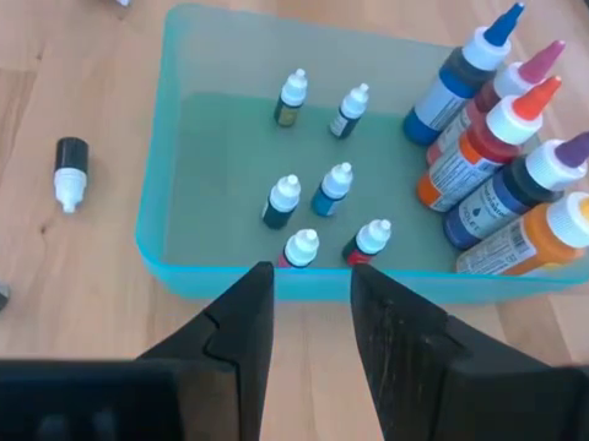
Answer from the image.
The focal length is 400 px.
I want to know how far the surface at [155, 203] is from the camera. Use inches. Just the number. 8.4
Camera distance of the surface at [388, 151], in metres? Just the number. 0.329
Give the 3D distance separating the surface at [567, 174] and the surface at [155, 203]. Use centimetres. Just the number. 22.6
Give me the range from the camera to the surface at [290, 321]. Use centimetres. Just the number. 24.4
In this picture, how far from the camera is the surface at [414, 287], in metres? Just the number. 0.221
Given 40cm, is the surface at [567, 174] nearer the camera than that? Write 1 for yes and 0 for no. 1
